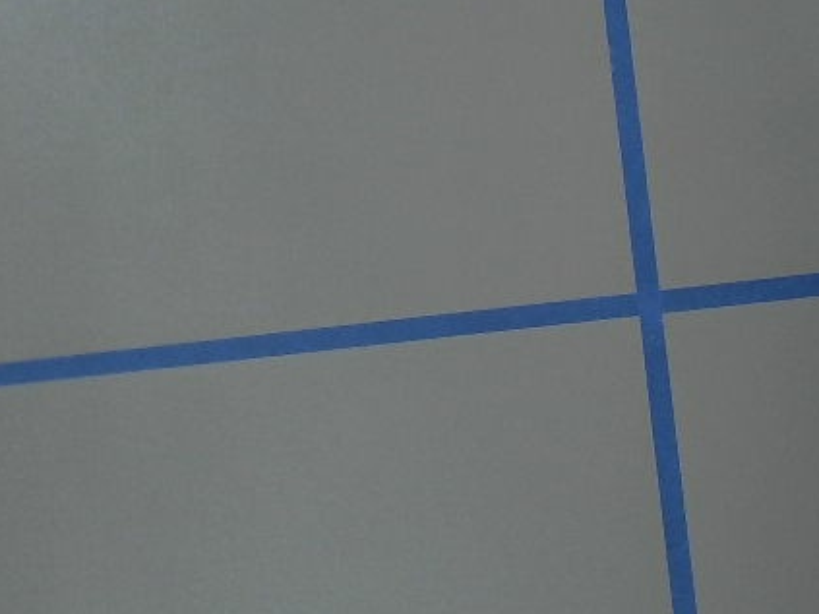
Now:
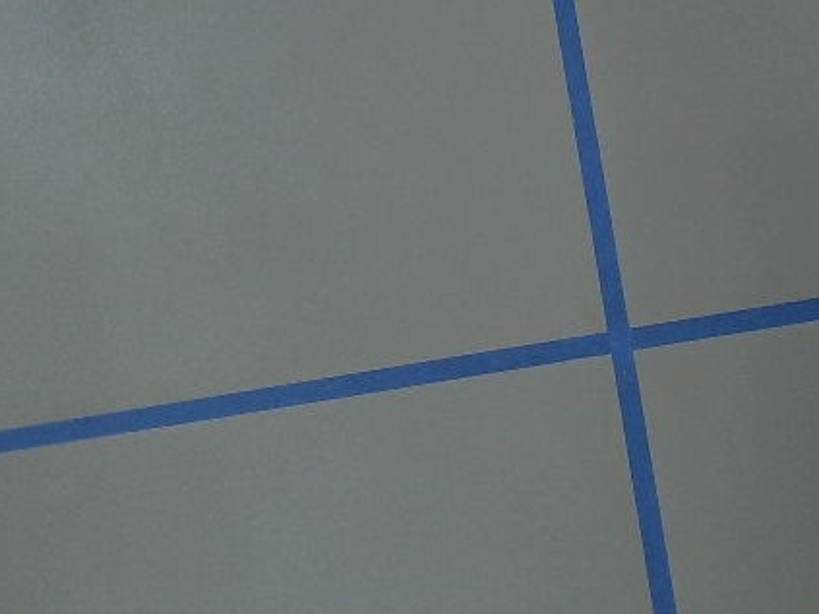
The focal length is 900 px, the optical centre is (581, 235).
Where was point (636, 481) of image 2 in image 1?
[658, 448]
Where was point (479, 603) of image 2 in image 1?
[490, 564]
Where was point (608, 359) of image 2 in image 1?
[636, 321]
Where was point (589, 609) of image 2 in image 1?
[603, 576]
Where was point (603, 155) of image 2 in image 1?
[641, 108]
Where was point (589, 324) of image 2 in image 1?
[618, 284]
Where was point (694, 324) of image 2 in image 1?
[727, 289]
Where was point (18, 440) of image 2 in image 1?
[12, 374]
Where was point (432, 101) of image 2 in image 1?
[464, 41]
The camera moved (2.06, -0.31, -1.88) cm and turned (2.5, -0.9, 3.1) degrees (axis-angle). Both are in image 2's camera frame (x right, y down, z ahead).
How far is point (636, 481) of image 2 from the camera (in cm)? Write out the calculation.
Match in image 1: (658, 448)
Lens distortion: small
Corrected for the turn = (658, 448) rotated by (-2.5, 0.9, -3.1) degrees = (686, 485)
Disparity in x = 686 - 636 = 50 px
Pixels from centre = 686 - 581 = 105 px
Depth = (focal length * move right - pixels from centre * move ahead) / disparity = (900 * 2.06 - 105 * (-1.88)) / 50 = (1854 - (-197.4)) / 50 = 2051.4 / 50 = 41.0 cm
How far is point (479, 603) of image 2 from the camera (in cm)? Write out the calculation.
Match in image 1: (490, 564)
Lens distortion: small
Corrected for the turn = (490, 564) rotated by (-2.5, 0.9, -3.1) degrees = (522, 613)
Disparity in x = 522 - 479 = 43 px
Pixels from centre = 522 - 581 = -59 px
Depth = (focal length * move right - pixels from centre * move ahead) / disparity = (900 * 2.06 - (-59) * (-1.88)) / 43 = (1854 - 110.92) / 43 = 1743.08 / 43 = 40.5 cm
